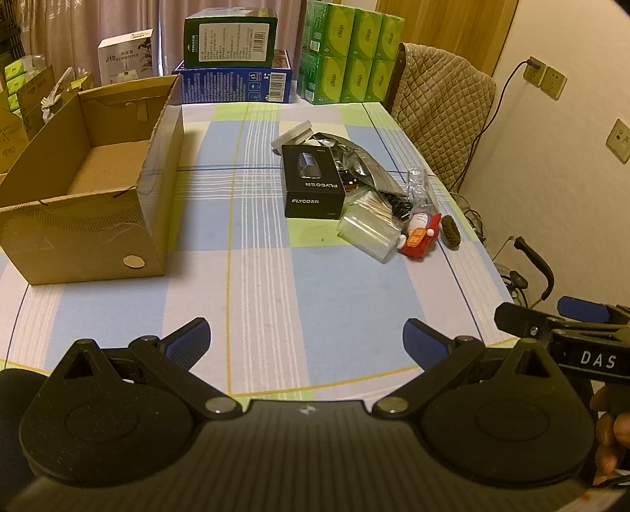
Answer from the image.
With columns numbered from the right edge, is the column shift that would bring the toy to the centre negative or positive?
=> positive
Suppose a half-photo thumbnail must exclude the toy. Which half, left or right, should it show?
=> left
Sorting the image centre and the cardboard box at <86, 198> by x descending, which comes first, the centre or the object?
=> the centre
